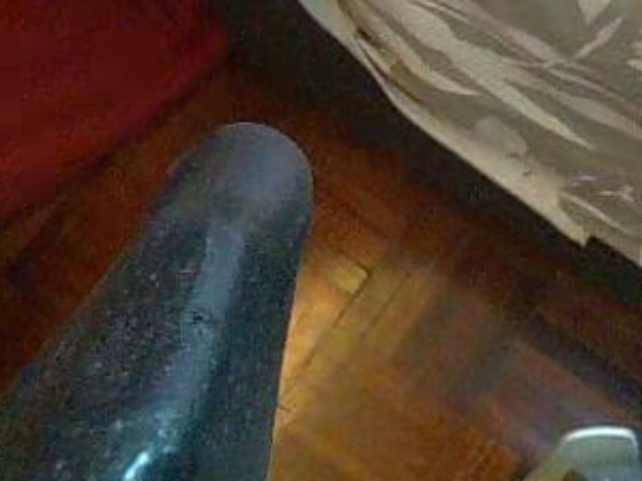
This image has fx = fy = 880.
How far is the wooden floor located at [370, 374] beyond point [164, 323] as seen from the camera (cm)? Answer in JSON.
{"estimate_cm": 61.2}
Measure how far point [602, 22] and the wooden floor located at [370, 374] are from each other. [cm] Answer in JSON.
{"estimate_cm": 40.7}
Quick one: point [381, 248] or point [458, 9], which is farther out from the camera? Answer in JSON.
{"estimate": "point [381, 248]"}
Which is closest to the camera between point [52, 308] and point [247, 185]? Answer in JSON.
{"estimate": "point [247, 185]"}
Tell me the distance from the viewpoint to point [625, 342]. [cm] Answer in JSON.
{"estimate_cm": 65.8}
What's the range from the camera to point [602, 22] (cm)? Answer in JSON.
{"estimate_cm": 32.5}
